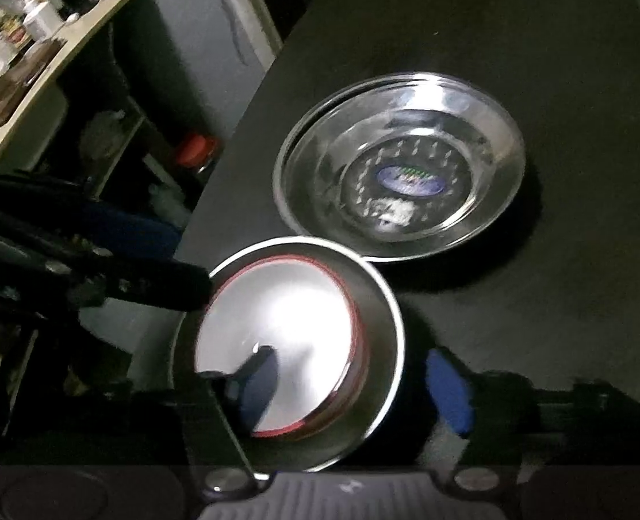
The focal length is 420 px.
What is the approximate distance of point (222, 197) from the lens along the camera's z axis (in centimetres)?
35.3

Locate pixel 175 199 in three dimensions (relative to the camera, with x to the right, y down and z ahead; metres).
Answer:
(-0.491, -0.202, 1.382)

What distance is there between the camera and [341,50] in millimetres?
411

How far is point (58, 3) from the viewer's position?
2.918ft

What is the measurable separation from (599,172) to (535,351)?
14.3 centimetres

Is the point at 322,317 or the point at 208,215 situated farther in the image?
the point at 208,215

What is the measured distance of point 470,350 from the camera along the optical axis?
0.754ft

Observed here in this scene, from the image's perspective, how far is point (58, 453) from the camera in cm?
5.8

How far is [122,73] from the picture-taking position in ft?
3.64

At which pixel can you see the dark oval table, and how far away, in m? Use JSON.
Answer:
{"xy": [606, 95], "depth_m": 0.283}

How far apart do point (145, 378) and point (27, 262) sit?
0.21 m

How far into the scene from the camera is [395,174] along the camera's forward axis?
29.4cm

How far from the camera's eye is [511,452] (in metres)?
0.06

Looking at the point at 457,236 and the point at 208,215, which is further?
the point at 208,215

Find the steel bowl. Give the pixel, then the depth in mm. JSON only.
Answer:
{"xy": [382, 354], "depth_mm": 192}

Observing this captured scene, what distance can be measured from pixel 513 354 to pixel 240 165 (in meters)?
0.27

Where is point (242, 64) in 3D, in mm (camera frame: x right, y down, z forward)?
(-226, -549, 1109)

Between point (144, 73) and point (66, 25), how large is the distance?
0.33 m

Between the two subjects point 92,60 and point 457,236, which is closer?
point 457,236
